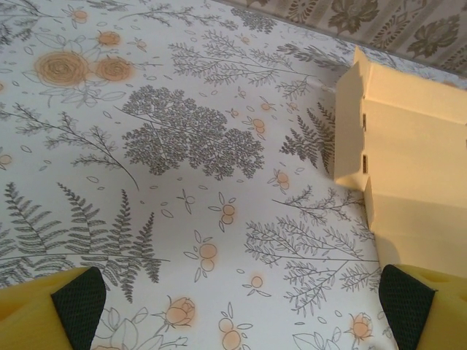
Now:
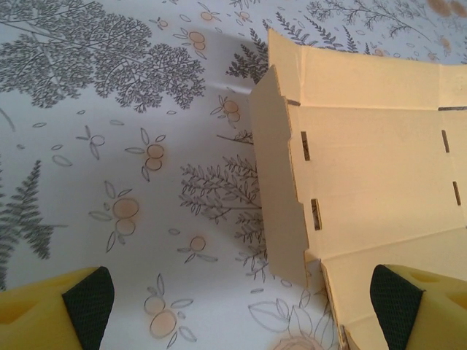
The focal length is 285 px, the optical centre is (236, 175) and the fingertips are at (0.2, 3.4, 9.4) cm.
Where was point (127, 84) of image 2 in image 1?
[210, 159]
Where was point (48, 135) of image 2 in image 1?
[159, 194]
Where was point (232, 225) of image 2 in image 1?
[282, 270]
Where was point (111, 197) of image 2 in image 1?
[198, 242]
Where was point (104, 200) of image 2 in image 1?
[194, 244]
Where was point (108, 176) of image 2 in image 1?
[196, 227]
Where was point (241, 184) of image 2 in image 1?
[289, 238]
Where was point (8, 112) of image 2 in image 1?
[135, 178]
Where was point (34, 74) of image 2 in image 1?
[151, 151]
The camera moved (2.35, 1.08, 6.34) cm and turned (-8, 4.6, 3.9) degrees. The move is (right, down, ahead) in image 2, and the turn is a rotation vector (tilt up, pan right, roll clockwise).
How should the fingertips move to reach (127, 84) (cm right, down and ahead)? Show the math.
Same point in image 1: (210, 159)
Lens distortion: small
Without the rotation = (210, 159) rotated by (8, -4.6, -3.9) degrees = (184, 121)
Disparity in x = 184 − 127 = 57 px
Pixels from centre = 184 − 236 = -52 px
Depth = (focal length × move right − pixels from centre × move ahead) ÷ disparity = (285 × 2.35 − (-52) × 6.34) ÷ 57 = (669.75 − (-329.68)) ÷ 57 = 999.43 ÷ 57 = 17.5 cm
Right of the camera = (x − centre x) × depth ÷ focal length = (127 − 236) × 17.5 ÷ 285 = -6.7 cm
Down from the camera = (y − centre y) × depth ÷ focal length = (84 − 175) × 17.5 ÷ 285 = -5.6 cm
Offset = (right, down, depth) − fingertips = (-6.7, -5.6, 17.5) − (0.2, 3.4, 9.4) = (-6.9, -9.0, 8.1) cm
Between the fingers? no
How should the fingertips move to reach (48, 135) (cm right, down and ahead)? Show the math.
Same point in image 1: (159, 194)
Lens distortion: small
Without the rotation = (159, 194) rotated by (8, -4.6, -3.9) degrees = (134, 160)
Disparity in x = 134 − 48 = 86 px
Pixels from centre = 134 − 236 = -102 px
Depth = (focal length × move right − pixels from centre × move ahead) ÷ disparity = (285 × 2.35 − (-102) × 6.34) ÷ 86 = (669.75 − (-646.68)) ÷ 86 = 1316.43 ÷ 86 = 15.3 cm
Right of the camera = (x − centre x) × depth ÷ focal length = (48 − 236) × 15.3 ÷ 285 = -10.1 cm
Down from the camera = (y − centre y) × depth ÷ focal length = (135 − 175) × 15.3 ÷ 285 = -2.1 cm
Offset = (right, down, depth) − fingertips = (-10.1, -2.1, 15.3) − (0.2, 3.4, 9.4) = (-10.3, -5.5, 5.9) cm
Between the fingers? no
